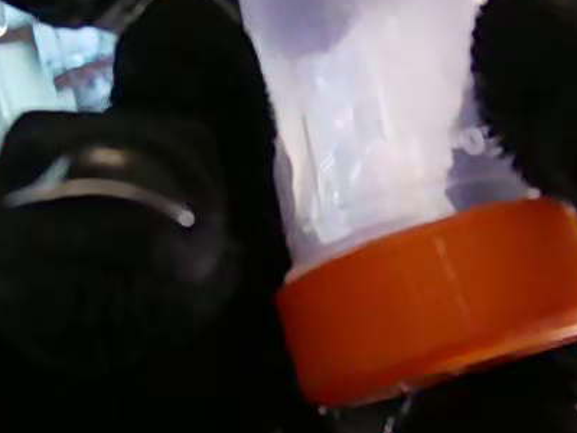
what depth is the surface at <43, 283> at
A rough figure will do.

0.07 m

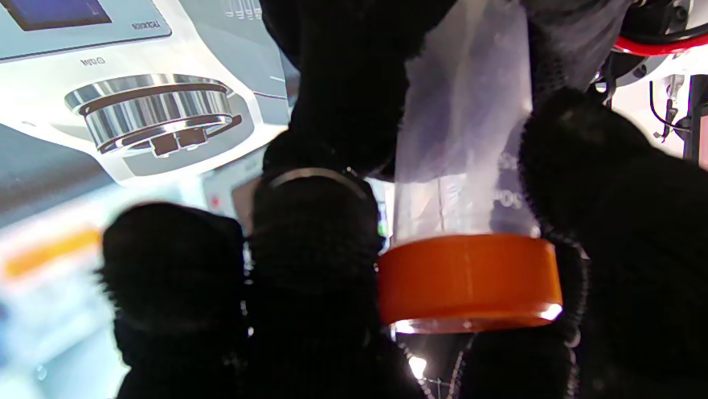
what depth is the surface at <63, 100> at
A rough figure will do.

0.59 m

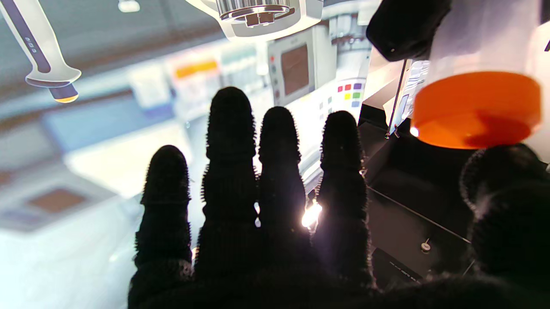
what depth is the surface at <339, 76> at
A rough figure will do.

1.17 m

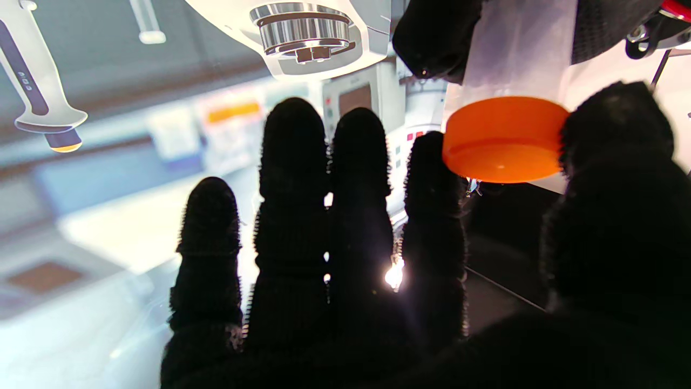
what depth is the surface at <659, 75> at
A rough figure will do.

2.41 m

